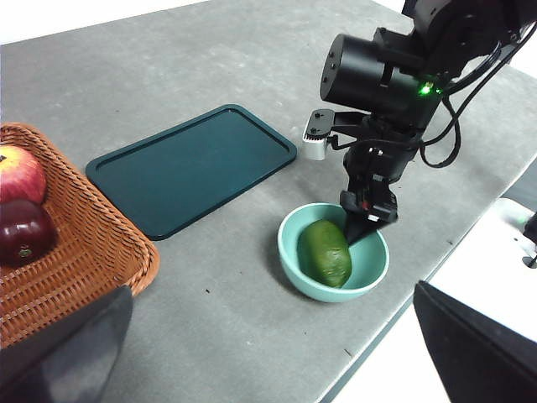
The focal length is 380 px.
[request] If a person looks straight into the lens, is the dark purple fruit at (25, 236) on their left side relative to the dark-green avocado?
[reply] no
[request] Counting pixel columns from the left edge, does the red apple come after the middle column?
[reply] no
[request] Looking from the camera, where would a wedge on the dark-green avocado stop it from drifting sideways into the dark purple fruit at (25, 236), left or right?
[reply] left
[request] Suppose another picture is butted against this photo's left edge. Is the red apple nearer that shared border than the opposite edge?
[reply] yes
